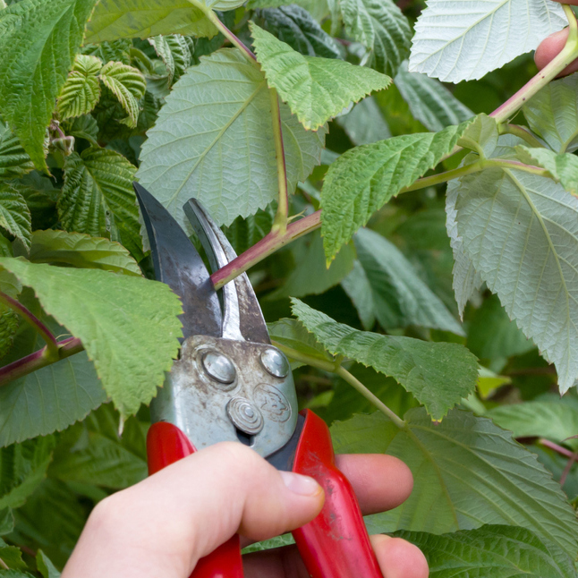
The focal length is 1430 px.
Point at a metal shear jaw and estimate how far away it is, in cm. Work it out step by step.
Pixel: (217, 343)
Opposite edges: (136, 183), (260, 454)
Size in pixels = √((260 − 136)² + (454 − 183)²) = 298 px
True size ≈ 9.8 cm
Distance from the camera = focal length × true size ÷ size in pixels = 1430 × 9.8 ÷ 298 = 47.0 cm
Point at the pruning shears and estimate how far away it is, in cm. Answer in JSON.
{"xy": [327, 544], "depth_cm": 46.0}
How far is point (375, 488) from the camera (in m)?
0.498
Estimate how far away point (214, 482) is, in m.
0.417
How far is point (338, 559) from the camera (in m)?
0.458
